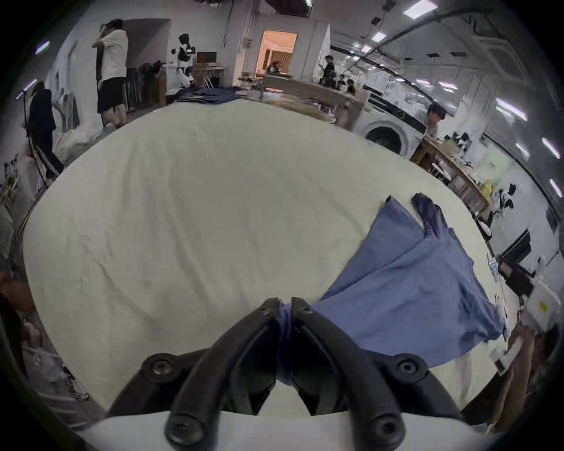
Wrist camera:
1. Distance of the spot at (337, 124) from the lens? Roughly is fine.
Approximately 1330 mm.
2. Distance of the spot at (238, 164) from the lens? Roughly is fine.
Approximately 306 mm.
3. Distance of the spot at (179, 284) from the lens? Roughly is fine.
Approximately 152 mm.
4. Distance of the spot at (171, 306) from the lens? Roughly is fine.
Approximately 135 mm.
5. Distance of the spot at (137, 237) from the lens? Roughly is fine.
Approximately 167 mm.
6. Distance of the spot at (286, 128) from the lens? Roughly is fine.
Approximately 516 mm.
7. Next, the distance between the spot at (238, 164) and the spot at (283, 185). Roughly is fine.
Approximately 101 mm.
8. i need the depth for the spot at (283, 185)
Roughly is fine.
Approximately 294 mm.
